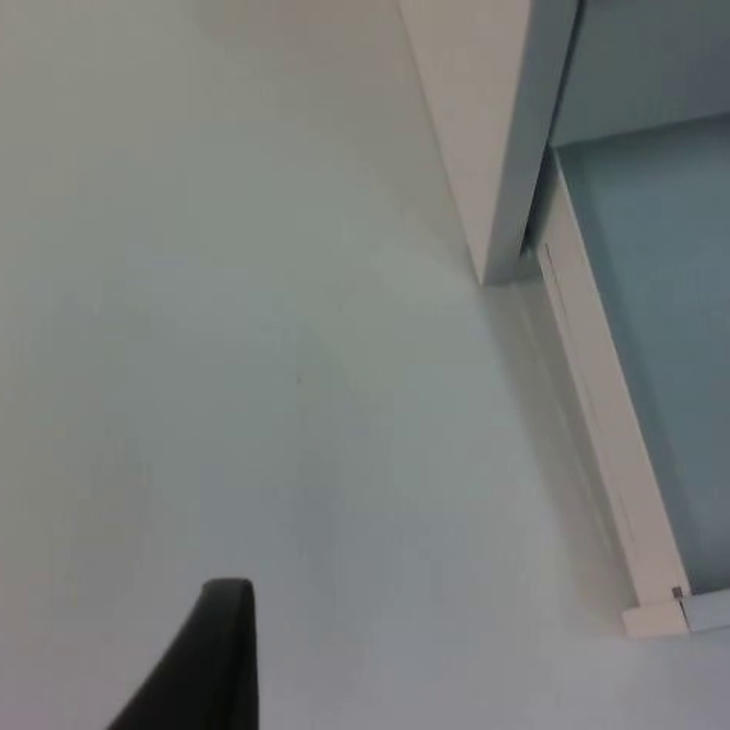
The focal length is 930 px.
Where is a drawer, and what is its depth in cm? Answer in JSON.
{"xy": [648, 213], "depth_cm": 41.0}
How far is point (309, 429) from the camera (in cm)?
42.8
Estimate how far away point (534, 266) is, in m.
0.439
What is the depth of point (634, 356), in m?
0.425
